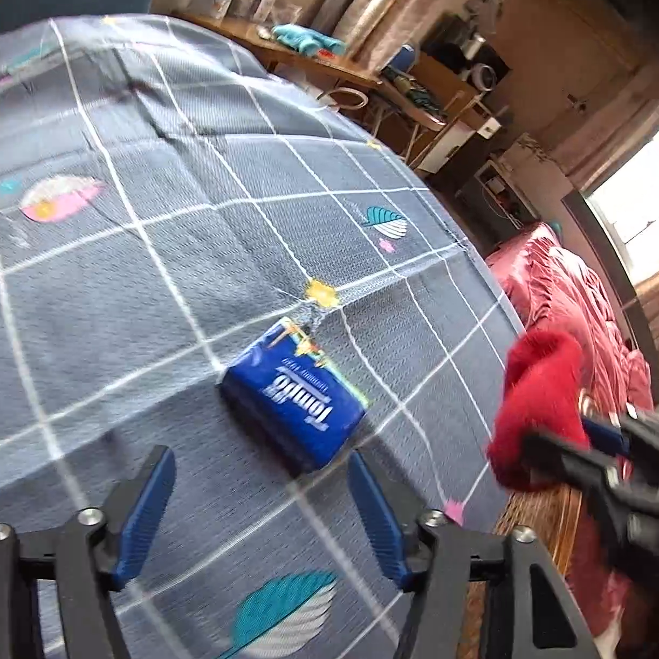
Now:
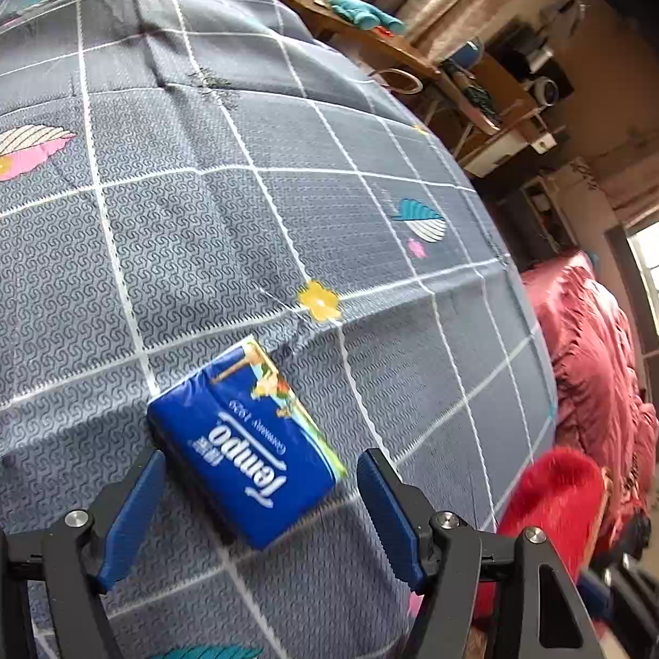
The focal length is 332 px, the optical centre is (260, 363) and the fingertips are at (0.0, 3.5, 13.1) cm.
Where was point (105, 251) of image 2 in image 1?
[157, 271]
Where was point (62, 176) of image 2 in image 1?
[105, 216]
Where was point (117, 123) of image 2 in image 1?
[138, 172]
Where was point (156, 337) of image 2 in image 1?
[213, 329]
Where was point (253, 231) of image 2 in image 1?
[264, 248]
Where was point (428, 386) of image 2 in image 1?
[416, 348]
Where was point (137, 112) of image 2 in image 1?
[151, 162]
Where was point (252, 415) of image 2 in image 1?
[300, 367]
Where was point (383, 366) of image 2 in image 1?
[378, 336]
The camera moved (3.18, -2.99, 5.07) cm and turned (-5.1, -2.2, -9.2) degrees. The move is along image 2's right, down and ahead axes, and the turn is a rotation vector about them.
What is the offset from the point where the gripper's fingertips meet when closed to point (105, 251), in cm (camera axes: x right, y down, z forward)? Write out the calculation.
In image 1: (157, 271)
Lens distortion: too large to triangulate
Depth ~ 14.8 cm
Right of the camera ~ -7.8 cm
Down from the camera ~ -5.7 cm
From the fingertips = (right, down, depth) - fingertips = (-7.8, -5.7, 14.8) - (0.0, 3.5, 13.1) = (-7.8, -9.2, 1.7) cm
Between the fingers? no
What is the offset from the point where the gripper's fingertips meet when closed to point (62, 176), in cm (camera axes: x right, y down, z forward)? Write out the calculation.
In image 1: (105, 216)
Lens distortion: too large to triangulate
Depth ~ 14.5 cm
Right of the camera ~ -11.5 cm
Down from the camera ~ -10.9 cm
From the fingertips = (right, down, depth) - fingertips = (-11.5, -10.9, 14.5) - (0.0, 3.5, 13.1) = (-11.5, -14.4, 1.4) cm
Between the fingers? no
